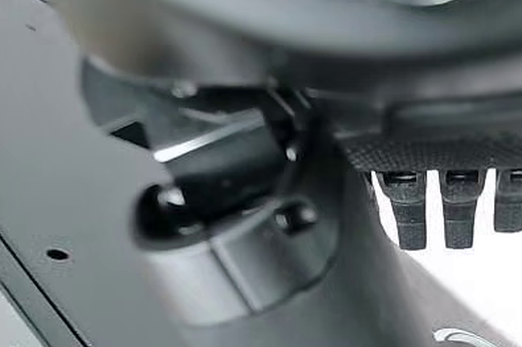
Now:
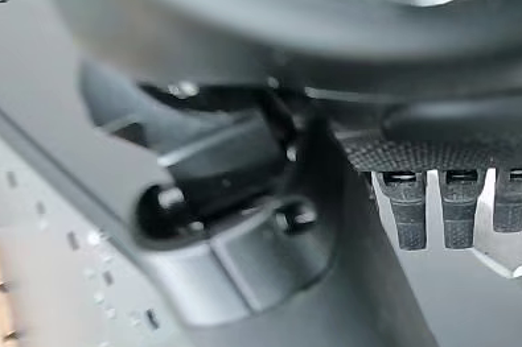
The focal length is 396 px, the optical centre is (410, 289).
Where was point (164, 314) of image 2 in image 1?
out of view
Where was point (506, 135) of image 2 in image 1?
on the gripper
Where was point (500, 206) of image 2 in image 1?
on the gripper
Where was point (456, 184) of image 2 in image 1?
on the gripper
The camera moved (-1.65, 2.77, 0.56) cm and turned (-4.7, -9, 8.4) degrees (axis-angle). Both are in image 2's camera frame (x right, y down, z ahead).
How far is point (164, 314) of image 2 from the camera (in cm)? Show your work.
Match in image 1: out of view, so can't triangulate
Depth by eye ≈ 25.2 cm
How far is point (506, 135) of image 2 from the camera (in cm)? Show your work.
Match in image 1: it moves with the camera, so can't triangulate
Depth by eye ≈ 6.5 cm
